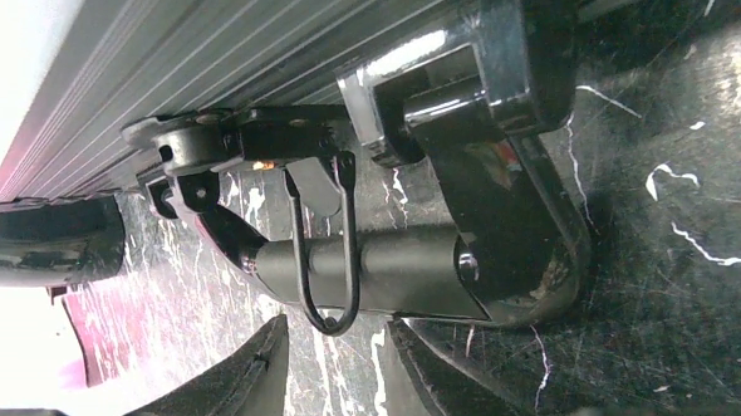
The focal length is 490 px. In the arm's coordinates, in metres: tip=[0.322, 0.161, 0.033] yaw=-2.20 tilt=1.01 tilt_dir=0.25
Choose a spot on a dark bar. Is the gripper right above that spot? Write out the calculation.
Dark bar: at (364, 273)
Going straight down, the gripper lands at: (334, 329)
Offset right in the image ≈ 0.016 m
Offset up in the image ≈ 0.023 m
Image right, in the arm's axes = (cos(yaw), sin(yaw)) = (cos(-2.20), sin(-2.20)) = (-0.589, -0.808)
Image up, in the arm's axes = (-sin(yaw), cos(yaw)) = (0.808, -0.589)
Move = offset right · image right + offset up · image up = 0.016 · (-0.589, -0.808) + 0.023 · (0.808, -0.589) = (0.009, -0.026) m
Goal = tip + move = (0.322, 0.161) + (0.009, -0.026) = (0.331, 0.135) m
Distance to move = √(0.009² + (-0.026)²) = 0.028 m
Lined up (within 0.02 m)? 0.028 ≥ 0.02, so no
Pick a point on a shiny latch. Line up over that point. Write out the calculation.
Shiny latch: at (490, 71)
Going straight down, the gripper lands at: (334, 329)
Offset right in the image ≈ 0.065 m
Offset up in the image ≈ 0.068 m
Image right, in the arm's axes = (cos(yaw), sin(yaw)) = (cos(-2.20), sin(-2.20)) = (-0.589, -0.808)
Image up, in the arm's axes = (-sin(yaw), cos(yaw)) = (0.808, -0.589)
Move = offset right · image right + offset up · image up = 0.065 · (-0.589, -0.808) + 0.068 · (0.808, -0.589) = (0.017, -0.093) m
Goal = tip + move = (0.322, 0.161) + (0.017, -0.093) = (0.339, 0.068) m
Distance to move = √(0.017² + (-0.093)²) = 0.095 m
Already lined up (within 0.02 m)? 0.095 ≥ 0.02, so no
